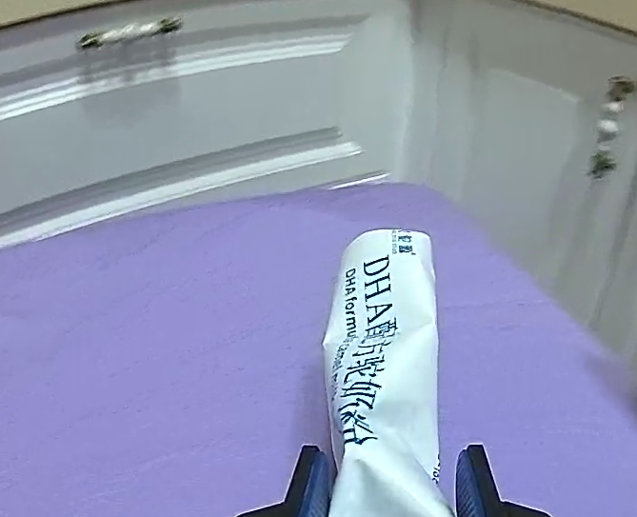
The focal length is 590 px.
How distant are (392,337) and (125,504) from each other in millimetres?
127

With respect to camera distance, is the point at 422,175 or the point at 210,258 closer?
the point at 210,258

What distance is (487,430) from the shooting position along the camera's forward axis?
227 millimetres

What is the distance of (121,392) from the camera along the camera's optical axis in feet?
0.820

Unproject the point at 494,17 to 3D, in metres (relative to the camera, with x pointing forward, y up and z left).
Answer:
(0.679, 0.310, -0.212)

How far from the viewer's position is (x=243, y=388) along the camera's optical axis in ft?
0.823

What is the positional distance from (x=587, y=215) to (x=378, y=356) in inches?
23.10

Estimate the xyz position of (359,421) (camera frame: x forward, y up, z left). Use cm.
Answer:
(12.5, -3.5, -0.9)

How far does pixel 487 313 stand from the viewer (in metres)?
0.294

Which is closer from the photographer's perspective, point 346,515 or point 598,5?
point 346,515

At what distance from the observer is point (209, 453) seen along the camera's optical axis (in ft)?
0.725

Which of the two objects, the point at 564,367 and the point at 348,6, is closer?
the point at 564,367

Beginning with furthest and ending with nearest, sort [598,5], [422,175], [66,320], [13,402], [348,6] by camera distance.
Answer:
[422,175] → [348,6] → [598,5] → [66,320] → [13,402]

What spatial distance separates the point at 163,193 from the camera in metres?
0.745

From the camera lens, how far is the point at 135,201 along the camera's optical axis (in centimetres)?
72.8

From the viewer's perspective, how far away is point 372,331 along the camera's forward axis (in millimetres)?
155

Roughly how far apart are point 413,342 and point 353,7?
0.699 metres

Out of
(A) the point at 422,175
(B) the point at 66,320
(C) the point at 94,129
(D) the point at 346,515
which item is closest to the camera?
(D) the point at 346,515

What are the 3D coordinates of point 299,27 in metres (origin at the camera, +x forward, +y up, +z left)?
(0.726, 0.301, 0.031)

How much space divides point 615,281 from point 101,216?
632 mm

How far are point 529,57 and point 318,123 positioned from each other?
30.5 cm

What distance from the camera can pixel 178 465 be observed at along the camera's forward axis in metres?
0.217

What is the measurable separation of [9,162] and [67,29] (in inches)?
6.44
